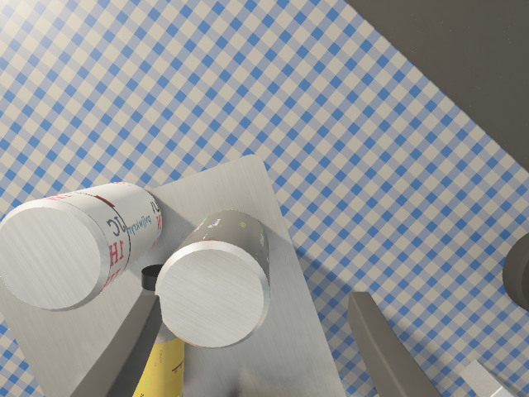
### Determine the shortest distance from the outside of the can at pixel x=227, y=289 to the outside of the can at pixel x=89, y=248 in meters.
Roughly 0.030 meters

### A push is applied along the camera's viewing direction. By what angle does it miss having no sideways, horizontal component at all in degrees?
Roughly 9°

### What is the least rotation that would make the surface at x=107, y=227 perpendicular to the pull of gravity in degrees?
Roughly 90°

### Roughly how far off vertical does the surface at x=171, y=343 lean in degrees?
Roughly 43°

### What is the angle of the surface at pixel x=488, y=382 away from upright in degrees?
Roughly 0°

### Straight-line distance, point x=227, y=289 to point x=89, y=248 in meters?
Roughly 0.088 meters

